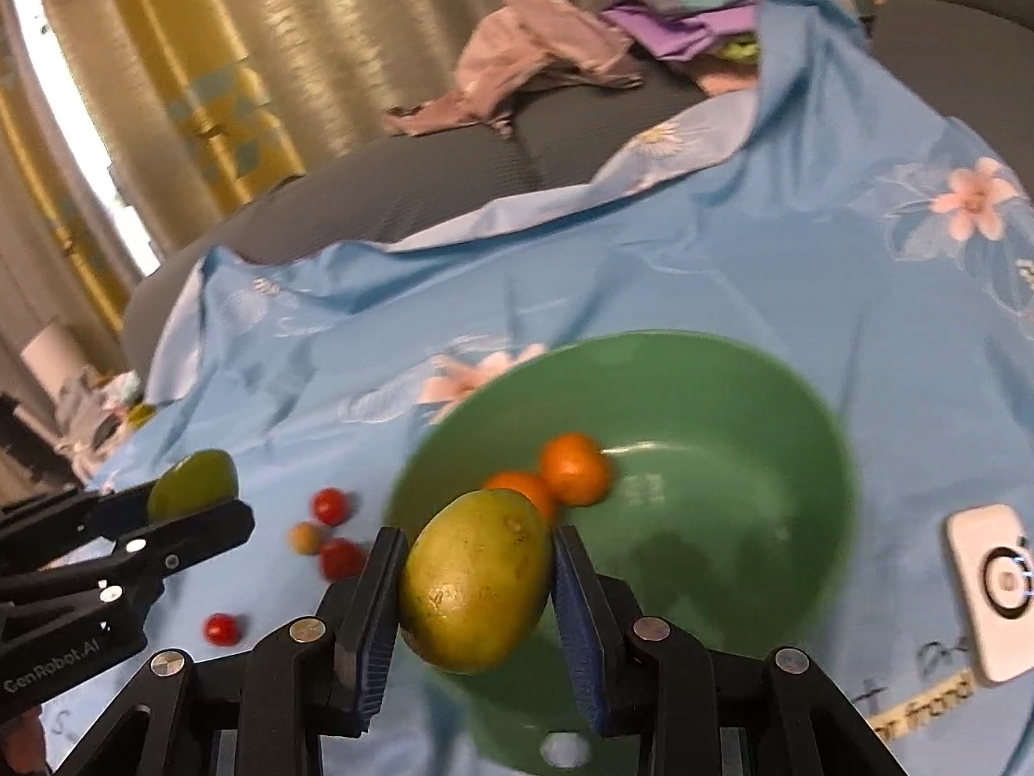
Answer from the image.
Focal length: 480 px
is the yellow-green fruit at (474, 586) thinner than 8 cm across Yes
Depth reading at the red tomato at (331, 508)? [centimetres] Tell me briefly. The red tomato at (331, 508) has a depth from the camera of 33.2 cm.
